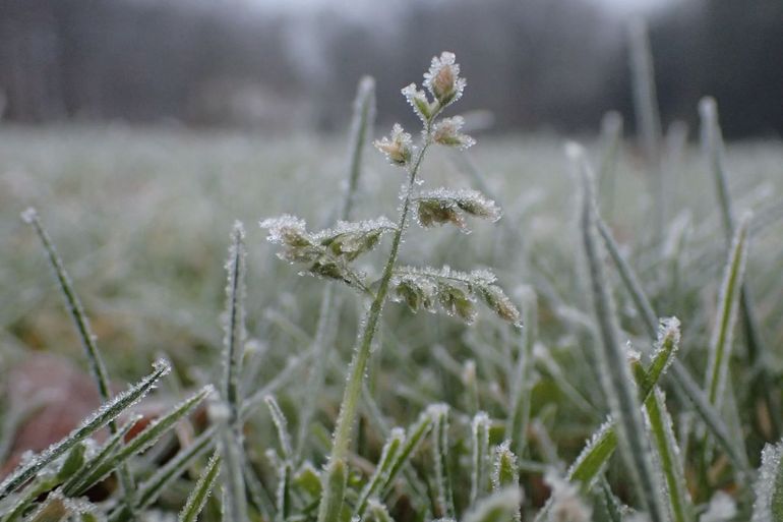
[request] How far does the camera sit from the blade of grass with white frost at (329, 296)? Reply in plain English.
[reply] From where the picture was taken, the blade of grass with white frost at (329, 296) is about 14.1 cm away.
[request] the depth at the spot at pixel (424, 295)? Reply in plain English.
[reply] Relative to the camera, the spot at pixel (424, 295) sits at a depth of 9.8 cm.
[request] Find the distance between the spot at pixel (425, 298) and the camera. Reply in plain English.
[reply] Looking through the camera, the spot at pixel (425, 298) is about 9.9 cm away.
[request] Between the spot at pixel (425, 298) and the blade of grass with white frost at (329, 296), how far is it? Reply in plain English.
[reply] Measured point to point, the blade of grass with white frost at (329, 296) and the spot at pixel (425, 298) are 4.4 cm apart.
